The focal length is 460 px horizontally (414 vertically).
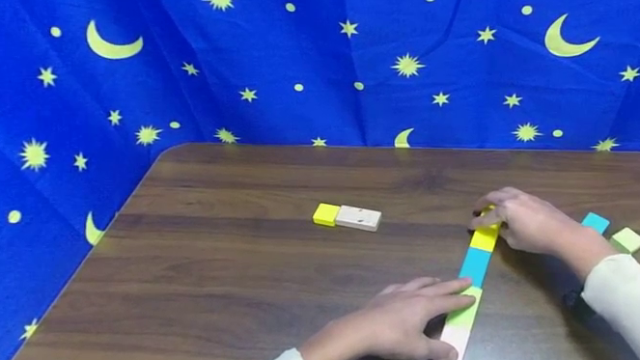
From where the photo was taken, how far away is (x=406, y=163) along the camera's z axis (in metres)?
0.728

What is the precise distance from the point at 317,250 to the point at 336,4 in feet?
1.180

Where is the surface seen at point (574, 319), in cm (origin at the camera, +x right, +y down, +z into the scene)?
(28.8, 17.7, 49.0)

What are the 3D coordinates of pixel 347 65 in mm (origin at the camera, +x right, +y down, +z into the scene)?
(39, -182, 645)

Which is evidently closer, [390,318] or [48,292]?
[390,318]

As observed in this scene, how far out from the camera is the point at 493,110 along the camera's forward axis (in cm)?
67.4

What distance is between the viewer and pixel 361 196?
68.2 cm

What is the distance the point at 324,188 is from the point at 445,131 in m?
0.220

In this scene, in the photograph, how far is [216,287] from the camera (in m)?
0.614

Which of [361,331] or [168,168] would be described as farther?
[168,168]

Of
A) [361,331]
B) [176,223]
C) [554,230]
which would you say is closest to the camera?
[361,331]

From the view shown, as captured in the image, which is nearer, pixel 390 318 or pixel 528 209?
pixel 390 318

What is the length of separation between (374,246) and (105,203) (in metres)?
0.400

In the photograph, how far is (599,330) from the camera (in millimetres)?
476

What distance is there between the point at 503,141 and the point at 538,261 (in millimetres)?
254

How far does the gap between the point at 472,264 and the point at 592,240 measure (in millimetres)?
150

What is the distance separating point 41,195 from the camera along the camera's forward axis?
596 millimetres

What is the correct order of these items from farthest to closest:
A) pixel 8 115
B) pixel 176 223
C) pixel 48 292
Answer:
pixel 176 223
pixel 48 292
pixel 8 115

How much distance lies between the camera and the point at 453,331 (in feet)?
1.630

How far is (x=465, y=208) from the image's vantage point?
0.633m

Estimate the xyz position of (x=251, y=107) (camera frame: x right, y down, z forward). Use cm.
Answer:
(-10.6, -13.0, 75.1)

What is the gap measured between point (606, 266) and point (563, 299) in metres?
0.107

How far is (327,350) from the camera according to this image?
1.365 ft
